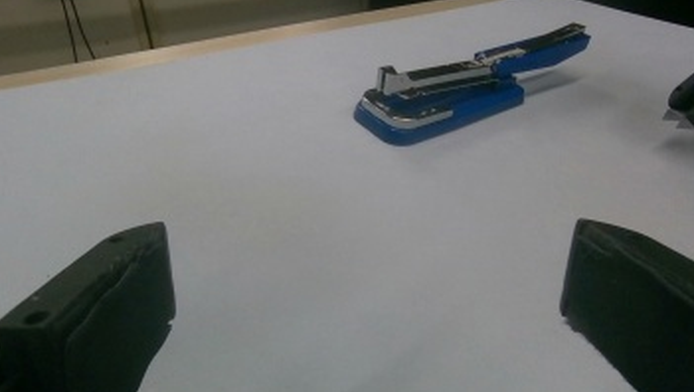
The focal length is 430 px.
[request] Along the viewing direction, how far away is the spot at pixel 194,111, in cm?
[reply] About 31.2 centimetres
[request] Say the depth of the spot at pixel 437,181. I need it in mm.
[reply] About 259 millimetres
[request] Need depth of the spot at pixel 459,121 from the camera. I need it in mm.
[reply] About 305 millimetres
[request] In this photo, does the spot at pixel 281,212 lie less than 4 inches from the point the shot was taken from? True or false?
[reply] False
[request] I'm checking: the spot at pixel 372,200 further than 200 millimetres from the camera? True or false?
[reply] True
